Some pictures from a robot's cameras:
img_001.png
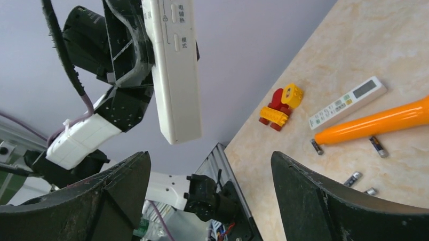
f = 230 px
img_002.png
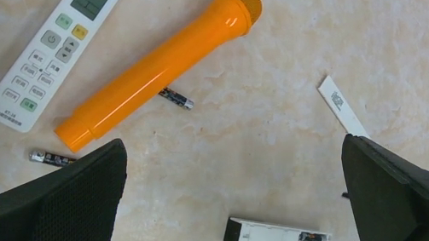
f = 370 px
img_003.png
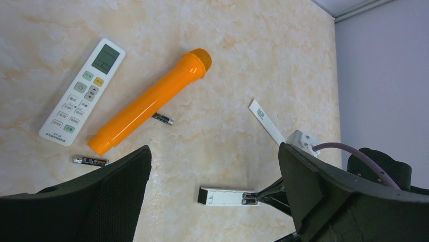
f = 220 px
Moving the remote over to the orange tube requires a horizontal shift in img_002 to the right.
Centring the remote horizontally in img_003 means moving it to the right.
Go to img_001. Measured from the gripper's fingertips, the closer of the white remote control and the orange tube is the orange tube.
